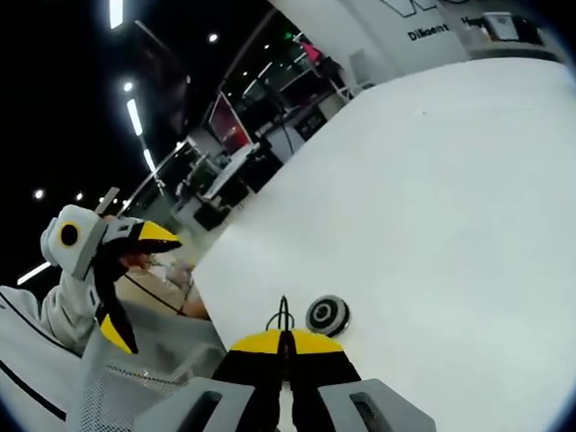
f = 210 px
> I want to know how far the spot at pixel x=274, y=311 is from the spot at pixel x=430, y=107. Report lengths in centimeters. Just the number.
54.4
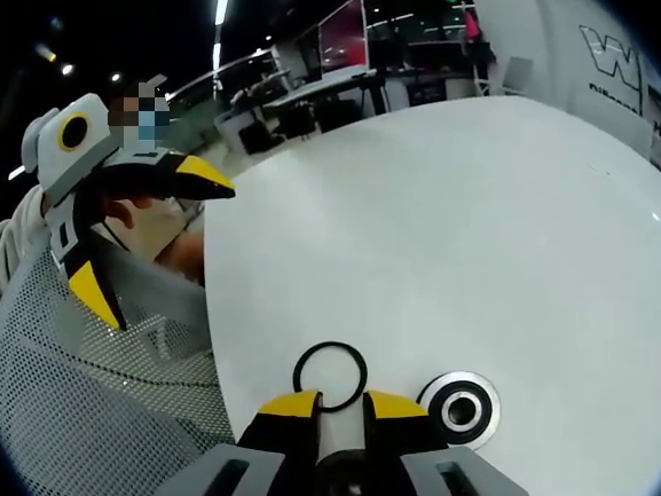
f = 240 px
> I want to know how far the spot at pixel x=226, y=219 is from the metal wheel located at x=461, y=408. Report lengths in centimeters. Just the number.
33.6
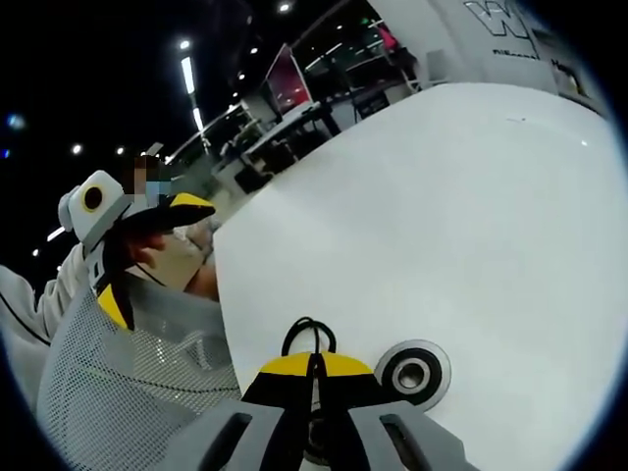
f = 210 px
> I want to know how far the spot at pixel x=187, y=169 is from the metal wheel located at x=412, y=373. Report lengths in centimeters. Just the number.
457.5
